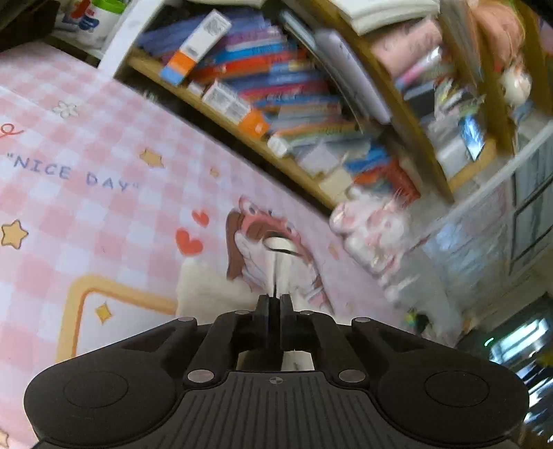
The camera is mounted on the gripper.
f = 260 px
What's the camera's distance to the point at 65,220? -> 0.160 m
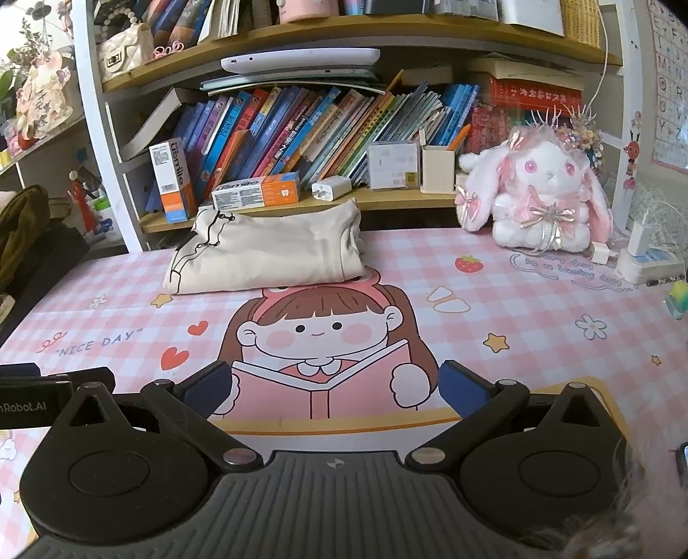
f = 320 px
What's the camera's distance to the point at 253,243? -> 0.389 m
